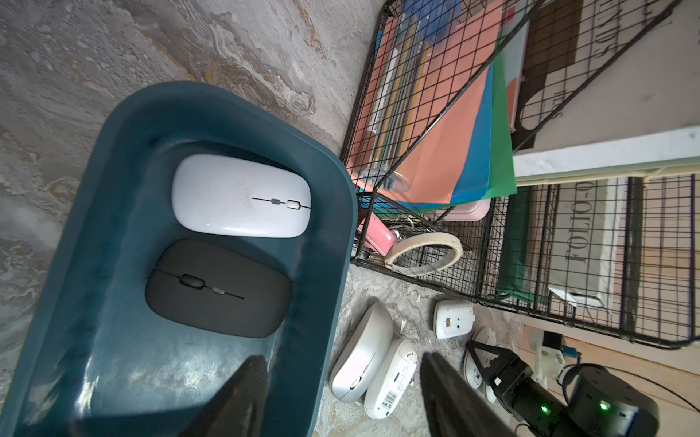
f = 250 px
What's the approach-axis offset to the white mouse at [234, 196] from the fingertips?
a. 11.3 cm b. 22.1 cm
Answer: a. 11.3 cm
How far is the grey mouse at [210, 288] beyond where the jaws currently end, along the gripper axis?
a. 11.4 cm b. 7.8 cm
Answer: b. 7.8 cm
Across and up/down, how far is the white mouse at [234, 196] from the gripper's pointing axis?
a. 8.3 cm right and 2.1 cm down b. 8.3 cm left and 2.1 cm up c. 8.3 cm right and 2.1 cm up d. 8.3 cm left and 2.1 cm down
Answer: b. 8.3 cm left and 2.1 cm up
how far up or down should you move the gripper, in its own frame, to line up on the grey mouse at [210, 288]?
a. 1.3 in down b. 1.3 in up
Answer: a. 1.3 in down
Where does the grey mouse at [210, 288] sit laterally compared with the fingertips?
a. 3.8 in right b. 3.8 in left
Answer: b. 3.8 in left
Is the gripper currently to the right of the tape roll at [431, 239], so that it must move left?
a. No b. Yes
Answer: a. No
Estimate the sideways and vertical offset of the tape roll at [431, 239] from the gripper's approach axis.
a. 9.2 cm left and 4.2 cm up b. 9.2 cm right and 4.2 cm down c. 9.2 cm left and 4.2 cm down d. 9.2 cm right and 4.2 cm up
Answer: b. 9.2 cm right and 4.2 cm down
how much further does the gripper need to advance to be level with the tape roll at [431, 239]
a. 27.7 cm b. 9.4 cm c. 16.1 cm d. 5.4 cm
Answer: c. 16.1 cm
